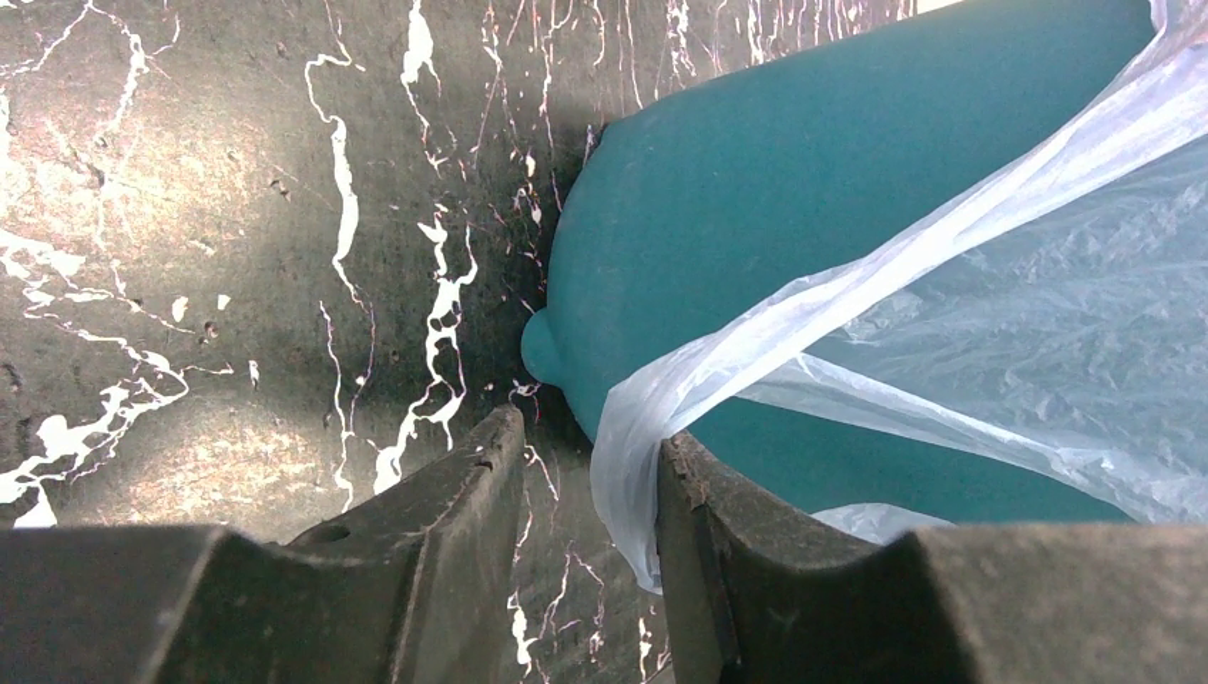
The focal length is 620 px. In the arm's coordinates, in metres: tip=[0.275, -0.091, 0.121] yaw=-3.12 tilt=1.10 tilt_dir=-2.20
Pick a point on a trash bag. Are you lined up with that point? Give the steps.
Trash bag: at (1000, 342)
Spot straight below the gripper: (583, 421)
Offset right in the picture ≈ 0.078 m
Offset up in the picture ≈ 0.018 m
Picture right, in the arm's axes = (cos(yaw), sin(yaw)) = (cos(-3.12), sin(-3.12)) = (-1.000, -0.022)
Picture up, in the arm's axes = (-sin(yaw), cos(yaw)) = (0.022, -1.000)
Move = offset right · picture right + offset up · picture up = 0.078 · (-1.000, -0.022) + 0.018 · (0.022, -1.000) = (-0.078, -0.020) m
New position = tip + move = (0.275, -0.091) + (-0.078, -0.020) = (0.197, -0.111) m
Length of the move = √((-0.078)² + (-0.020)²) = 0.081 m
Lined up (within 0.02 m)? 0.081 ≥ 0.02, so no
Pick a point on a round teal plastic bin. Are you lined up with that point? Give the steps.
Round teal plastic bin: at (778, 167)
Spot straight below the gripper: (583, 421)
Offset right in the picture ≈ 0.073 m
Offset up in the picture ≈ 0.069 m
Picture right, in the arm's axes = (cos(yaw), sin(yaw)) = (cos(-3.12), sin(-3.12)) = (-1.000, -0.022)
Picture up, in the arm's axes = (-sin(yaw), cos(yaw)) = (0.022, -1.000)
Move = offset right · picture right + offset up · picture up = 0.073 · (-1.000, -0.022) + 0.069 · (0.022, -1.000) = (-0.071, -0.071) m
New position = tip + move = (0.275, -0.091) + (-0.071, -0.071) = (0.204, -0.162) m
Length of the move = √((-0.071)² + (-0.071)²) = 0.100 m
Lined up (within 0.02 m)? 0.100 ≥ 0.02, so no
